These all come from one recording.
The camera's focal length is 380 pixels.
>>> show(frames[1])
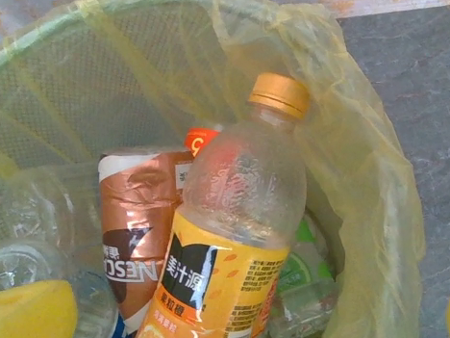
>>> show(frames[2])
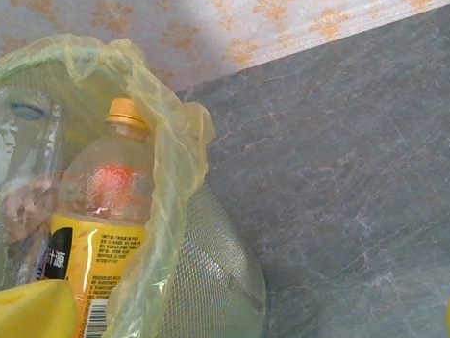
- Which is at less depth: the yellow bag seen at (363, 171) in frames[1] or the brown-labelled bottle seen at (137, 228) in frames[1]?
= yellow bag
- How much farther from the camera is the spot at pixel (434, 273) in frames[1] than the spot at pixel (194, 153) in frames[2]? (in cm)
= 16.5
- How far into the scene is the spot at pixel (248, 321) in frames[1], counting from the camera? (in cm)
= 18.5
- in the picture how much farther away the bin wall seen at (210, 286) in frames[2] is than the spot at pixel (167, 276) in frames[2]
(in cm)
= 8.7
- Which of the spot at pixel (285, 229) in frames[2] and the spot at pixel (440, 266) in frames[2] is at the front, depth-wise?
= spot at pixel (440, 266) in frames[2]
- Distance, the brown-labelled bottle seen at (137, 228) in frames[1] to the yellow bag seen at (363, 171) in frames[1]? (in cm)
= 13.0
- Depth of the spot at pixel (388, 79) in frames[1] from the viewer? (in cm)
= 45.3
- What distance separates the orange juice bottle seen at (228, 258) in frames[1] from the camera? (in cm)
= 17.2
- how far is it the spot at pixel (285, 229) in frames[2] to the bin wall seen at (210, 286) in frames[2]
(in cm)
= 21.7
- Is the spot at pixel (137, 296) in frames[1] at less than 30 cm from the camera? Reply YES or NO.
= YES
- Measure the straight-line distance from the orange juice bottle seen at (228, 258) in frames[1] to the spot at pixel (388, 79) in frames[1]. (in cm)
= 38.0
